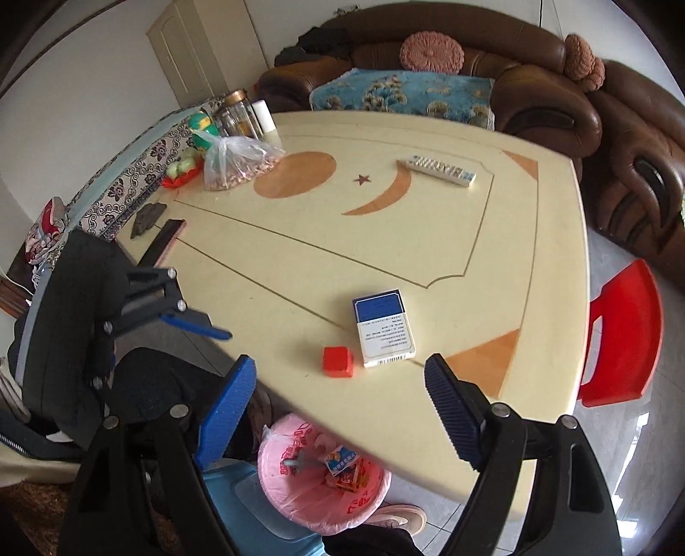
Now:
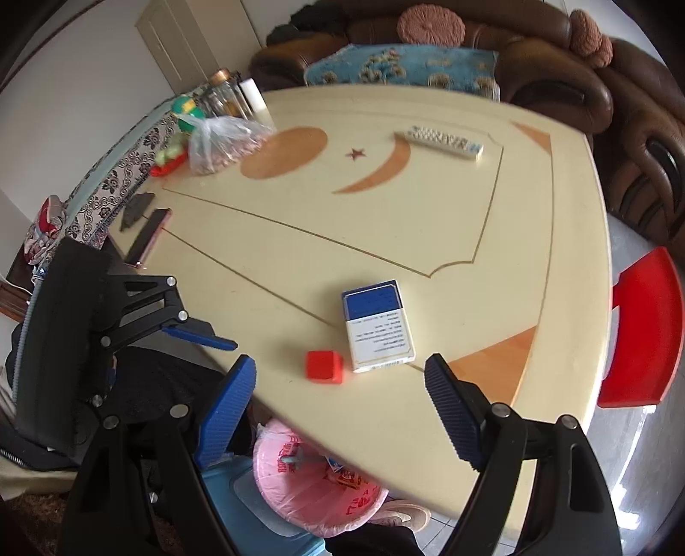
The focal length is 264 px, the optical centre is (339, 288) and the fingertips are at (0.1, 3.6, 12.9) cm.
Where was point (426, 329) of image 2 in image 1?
[425, 330]
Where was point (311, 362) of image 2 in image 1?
[327, 356]
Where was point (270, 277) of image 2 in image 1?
[286, 286]
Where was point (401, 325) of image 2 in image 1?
[403, 326]
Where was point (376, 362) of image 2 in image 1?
[383, 356]
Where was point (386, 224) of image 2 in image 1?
[390, 243]
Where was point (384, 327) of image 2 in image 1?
[389, 328]
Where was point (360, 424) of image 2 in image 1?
[368, 412]
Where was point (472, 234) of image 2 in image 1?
[464, 251]
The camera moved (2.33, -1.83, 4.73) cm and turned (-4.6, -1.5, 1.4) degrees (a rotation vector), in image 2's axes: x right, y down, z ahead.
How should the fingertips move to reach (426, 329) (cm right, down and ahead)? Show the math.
In image 1: (425, 330)
Lens distortion: small
With the camera's turn undone = (425, 330) rotated by (4.6, 1.5, -1.4) degrees = (433, 307)
Disparity in y = 307 - 329 = -22 px
Pixels from centre = 307 - 288 = 19 px
Depth = (focal length * move down - pixels from centre * move ahead) / disparity = (264 * (-1.83) - 19 * 4.73) / (-22) = (-483.12 - 89.87) / (-22) = -572.99 / (-22) = 26.0 cm
Right of the camera: about 9.0 cm
Down from the camera: about 4.2 cm
Offset = (right, down, depth) - fingertips = (9.0, 4.2, 26.0) - (0.1, 3.6, 12.9) = (8.9, 0.6, 13.1) cm
If I closed now, would that point be between the fingertips? no
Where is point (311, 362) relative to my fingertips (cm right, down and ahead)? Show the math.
In image 1: (327, 356)
Lens distortion: small
With the camera's turn undone = (327, 356) rotated by (4.6, 1.5, -1.4) degrees = (335, 334)
Disparity in y = 334 - 362 = -28 px
Pixels from centre = 334 - 288 = 46 px
Depth = (focal length * move down - pixels from centre * move ahead) / disparity = (264 * (-1.83) - 46 * 4.73) / (-28) = (-483.12 - 217.58) / (-28) = -700.7 / (-28) = 25.0 cm
Right of the camera: about -2.7 cm
Down from the camera: about 7.2 cm
Offset = (right, down, depth) - fingertips = (-2.7, 7.2, 25.0) - (0.1, 3.6, 12.9) = (-2.8, 3.6, 12.1) cm
If I closed now, would that point be between the fingertips? no
